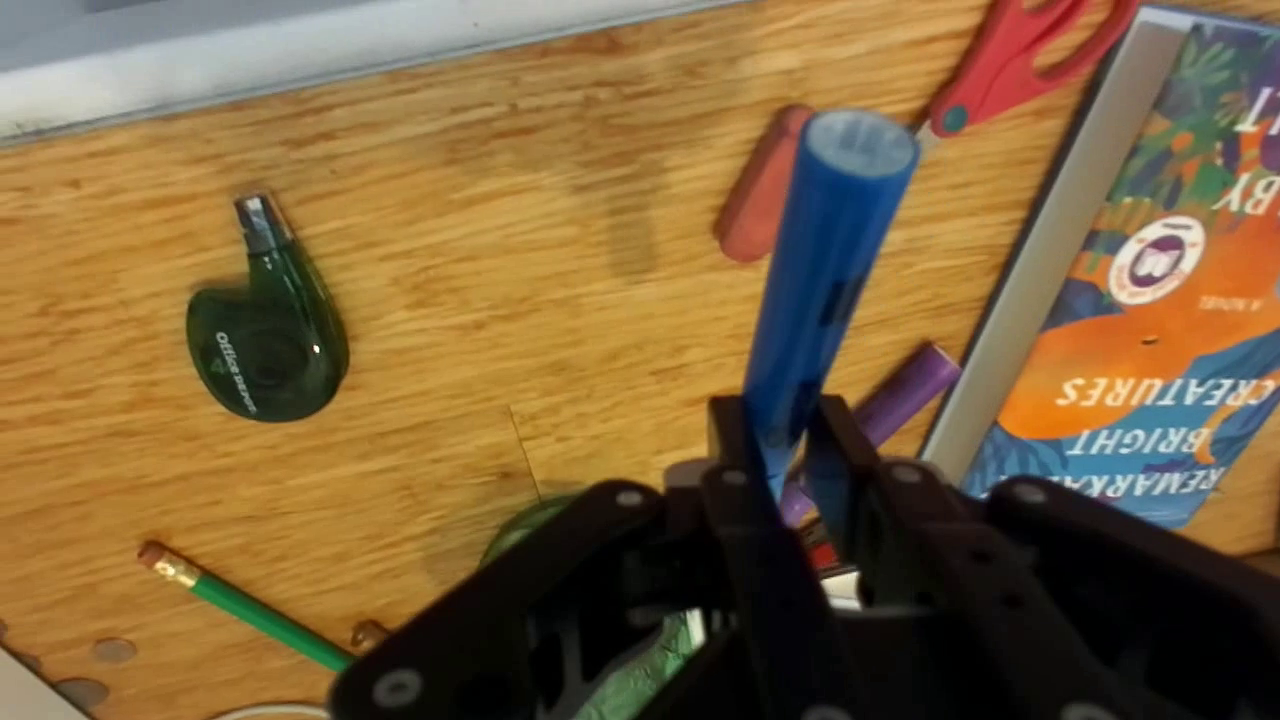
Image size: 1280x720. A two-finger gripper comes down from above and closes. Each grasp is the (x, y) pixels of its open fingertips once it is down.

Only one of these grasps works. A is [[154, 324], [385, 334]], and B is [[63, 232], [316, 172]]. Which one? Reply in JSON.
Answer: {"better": "A", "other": "slips"}

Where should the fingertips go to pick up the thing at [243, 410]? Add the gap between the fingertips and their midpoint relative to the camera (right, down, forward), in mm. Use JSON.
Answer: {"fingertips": [[159, 317], [361, 290]], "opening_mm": 69, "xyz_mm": [-135, -22, 259]}

